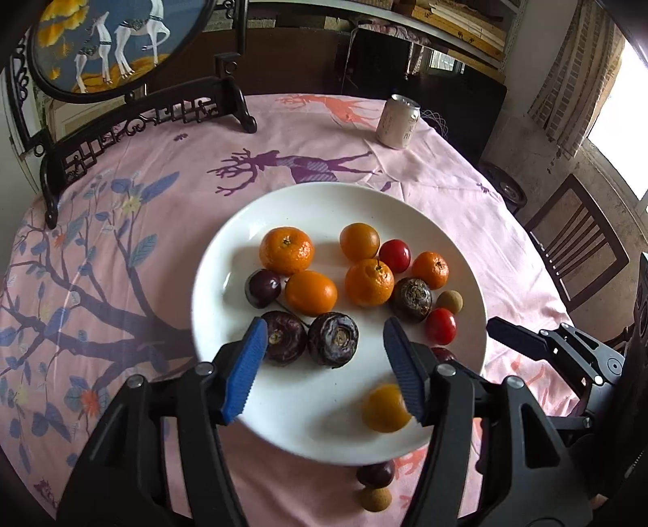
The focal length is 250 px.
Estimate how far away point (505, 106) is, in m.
0.98
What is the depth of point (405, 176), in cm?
33.8
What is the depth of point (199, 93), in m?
0.31
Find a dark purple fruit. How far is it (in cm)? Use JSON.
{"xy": [262, 284], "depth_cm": 18.2}
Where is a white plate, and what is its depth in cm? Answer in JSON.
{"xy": [302, 407], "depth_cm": 15.6}
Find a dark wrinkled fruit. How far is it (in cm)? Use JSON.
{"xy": [334, 332], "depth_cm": 16.8}
